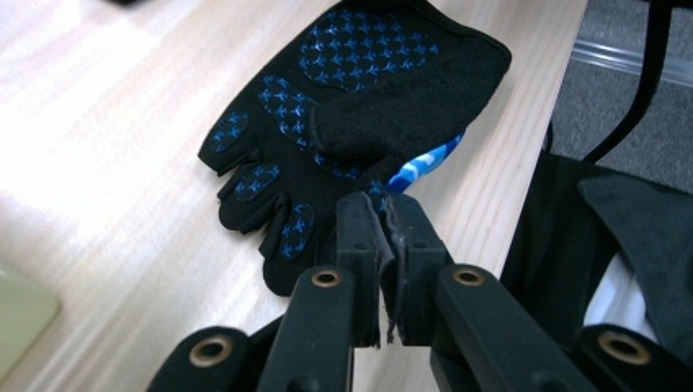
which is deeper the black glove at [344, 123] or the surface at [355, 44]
surface at [355, 44]

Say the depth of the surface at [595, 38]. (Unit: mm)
1162

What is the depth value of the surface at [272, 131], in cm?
12.3

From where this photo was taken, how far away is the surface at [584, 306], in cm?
19.4

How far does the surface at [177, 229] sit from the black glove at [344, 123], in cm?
7.5

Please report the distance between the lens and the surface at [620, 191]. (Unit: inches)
8.6

